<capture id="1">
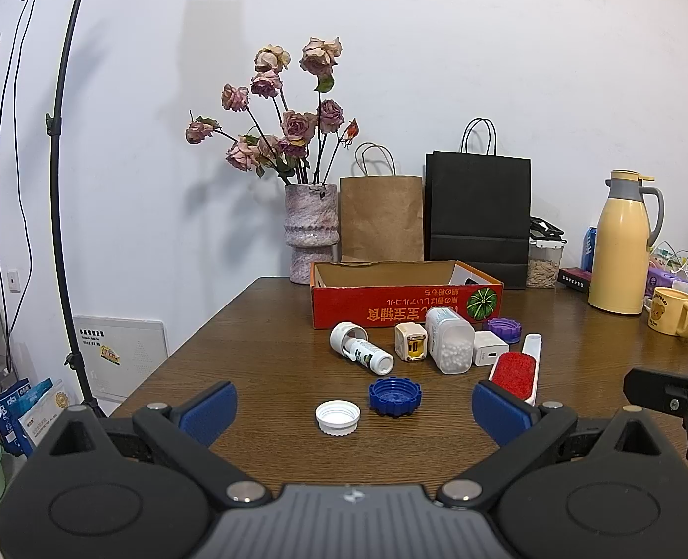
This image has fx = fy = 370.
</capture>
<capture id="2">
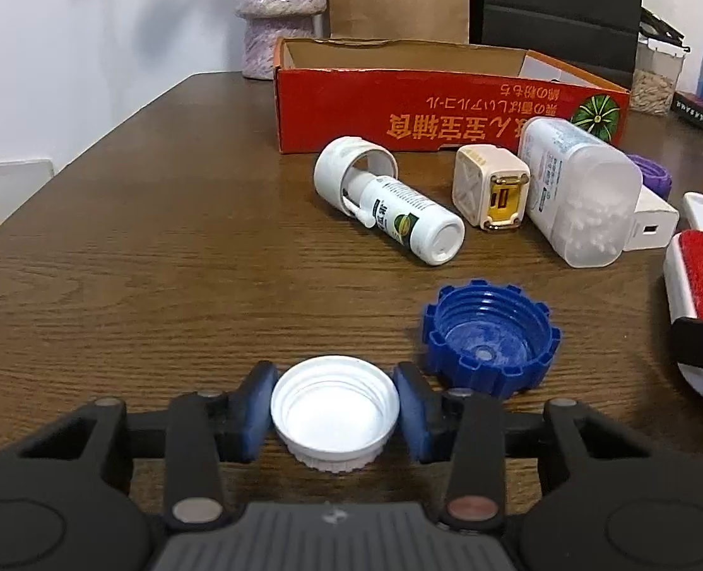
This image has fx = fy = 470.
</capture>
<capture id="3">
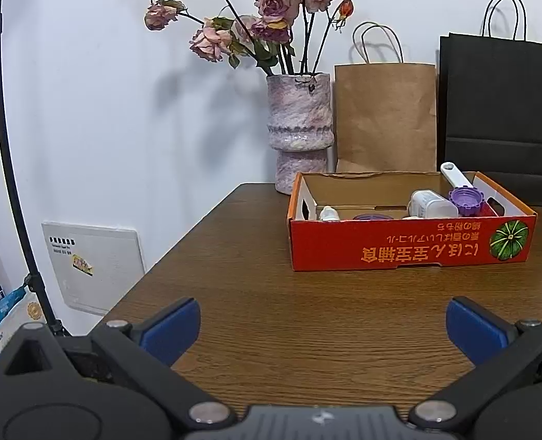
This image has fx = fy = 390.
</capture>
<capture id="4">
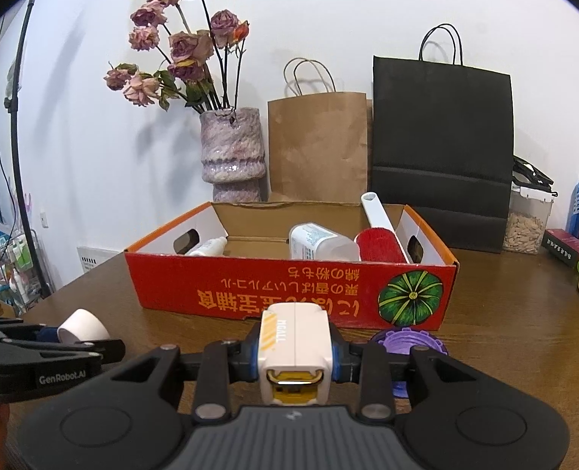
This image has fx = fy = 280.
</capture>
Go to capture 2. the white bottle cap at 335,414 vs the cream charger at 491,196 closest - The white bottle cap.
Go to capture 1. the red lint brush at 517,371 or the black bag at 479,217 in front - The red lint brush.
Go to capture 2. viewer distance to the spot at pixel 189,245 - 25.2 centimetres.
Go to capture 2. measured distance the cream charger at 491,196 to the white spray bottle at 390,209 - 6.4 centimetres.
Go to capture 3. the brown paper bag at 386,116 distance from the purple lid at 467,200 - 28.5 centimetres.
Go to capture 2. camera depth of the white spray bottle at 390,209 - 24.6 centimetres.
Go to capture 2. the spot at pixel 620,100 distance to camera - 36.4 centimetres.
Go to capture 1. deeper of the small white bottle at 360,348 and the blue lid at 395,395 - The small white bottle.
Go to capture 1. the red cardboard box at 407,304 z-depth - 59.1 centimetres.
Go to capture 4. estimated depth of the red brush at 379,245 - 30.4 centimetres.
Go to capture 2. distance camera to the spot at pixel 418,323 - 20.6 centimetres.
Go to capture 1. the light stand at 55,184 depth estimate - 63.9 centimetres.
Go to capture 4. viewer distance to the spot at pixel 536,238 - 37.9 centimetres.
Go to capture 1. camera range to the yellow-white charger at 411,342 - 46.6 centimetres.
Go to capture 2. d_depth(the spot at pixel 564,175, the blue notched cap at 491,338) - 4.3 centimetres.
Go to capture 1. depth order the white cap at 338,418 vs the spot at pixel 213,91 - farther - The spot at pixel 213,91.
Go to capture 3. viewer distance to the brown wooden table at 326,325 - 37.8 centimetres.
